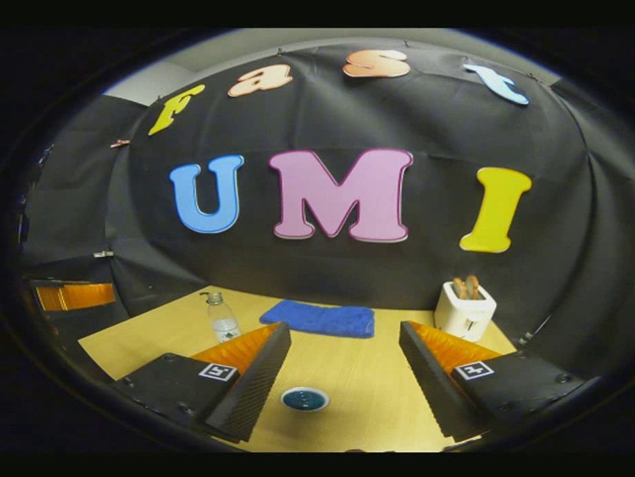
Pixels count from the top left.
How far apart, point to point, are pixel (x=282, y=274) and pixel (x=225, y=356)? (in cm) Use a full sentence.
The Euclidean distance from pixel (x=282, y=274) to pixel (x=225, y=356) measures 59.4 cm.
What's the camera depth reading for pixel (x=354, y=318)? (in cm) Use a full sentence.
Pixel (x=354, y=318) appears at a camera distance of 62.2 cm.
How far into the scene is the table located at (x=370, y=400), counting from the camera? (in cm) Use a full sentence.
The table located at (x=370, y=400) has a depth from the camera of 28.4 cm.
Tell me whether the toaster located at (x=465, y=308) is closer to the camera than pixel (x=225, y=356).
No
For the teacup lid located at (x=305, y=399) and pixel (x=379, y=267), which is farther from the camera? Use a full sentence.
Of the two, the teacup lid located at (x=305, y=399) and pixel (x=379, y=267), the farther is pixel (x=379, y=267).
